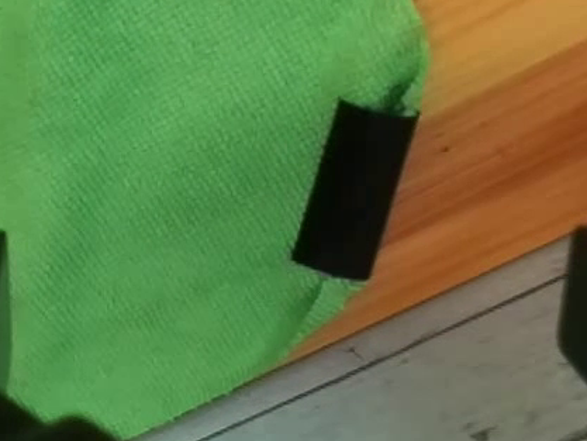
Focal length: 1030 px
Input: How far away does the spot at pixel 187,172 sit from the point where this was shot?
Output: The camera is 28.7 centimeters from the spot at pixel 187,172.
Input: How far away does the spot at pixel 213,262 sit from the point where this was shot?
Output: The camera is 29.9 centimeters from the spot at pixel 213,262.
Input: How far away does the spot at pixel 556,109 sit from the point where this was shot?
Output: The camera is 28.4 centimeters from the spot at pixel 556,109.
Input: How far away does the spot at pixel 363,258 sit from the point where this was shot?
Output: The camera is 29.2 centimeters from the spot at pixel 363,258.
Input: How far away does the spot at pixel 508,293 sit from the point where this was shot?
Output: The camera is 29.5 centimeters from the spot at pixel 508,293.
Input: How far away does the spot at pixel 37,76 sit from the point where this was shot?
Output: The camera is 27.7 centimeters from the spot at pixel 37,76.
Input: What's the camera depth reading for the spot at pixel 320,199?
Output: 28.7 centimeters from the camera.
Input: Could you tell me how far apart the spot at pixel 508,293 and the spot at pixel 37,76 really are?
Output: Close to 14.1 centimeters.
